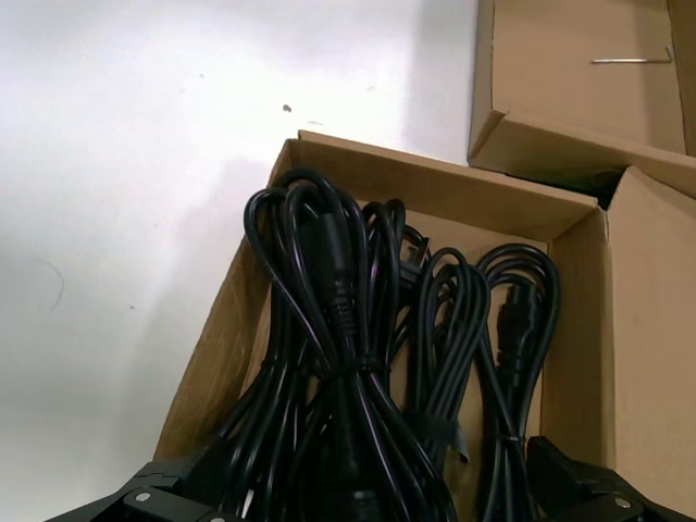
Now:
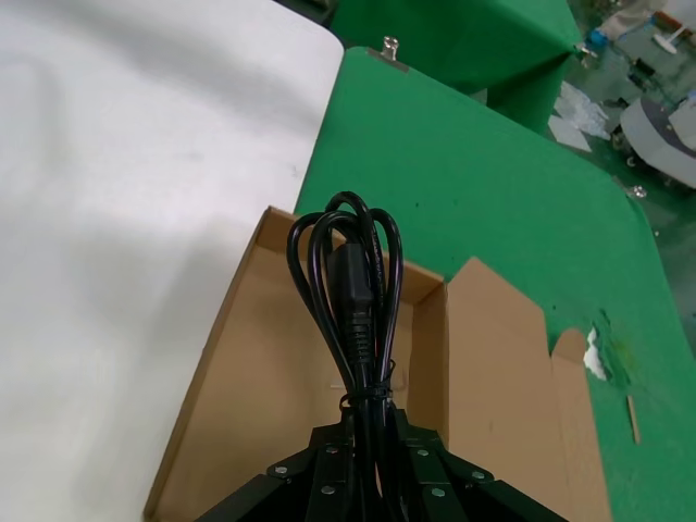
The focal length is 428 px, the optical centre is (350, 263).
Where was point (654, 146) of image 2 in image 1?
out of view
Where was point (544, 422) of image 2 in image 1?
out of view
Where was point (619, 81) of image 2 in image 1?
out of view
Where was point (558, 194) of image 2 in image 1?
out of view
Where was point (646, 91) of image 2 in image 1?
out of view
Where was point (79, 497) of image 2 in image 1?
[412, 136]
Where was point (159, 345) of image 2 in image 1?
[432, 34]
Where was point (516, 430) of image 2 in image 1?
out of view
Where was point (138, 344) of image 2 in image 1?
[415, 34]
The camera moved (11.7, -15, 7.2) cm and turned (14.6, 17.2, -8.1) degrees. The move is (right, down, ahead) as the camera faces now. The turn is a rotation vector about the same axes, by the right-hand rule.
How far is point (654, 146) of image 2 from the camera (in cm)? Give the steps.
Match in image 1: out of view, so can't triangulate
Depth ≈ 253.3 cm
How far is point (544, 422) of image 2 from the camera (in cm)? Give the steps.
Match in image 1: out of view, so can't triangulate
Depth ≈ 41.3 cm
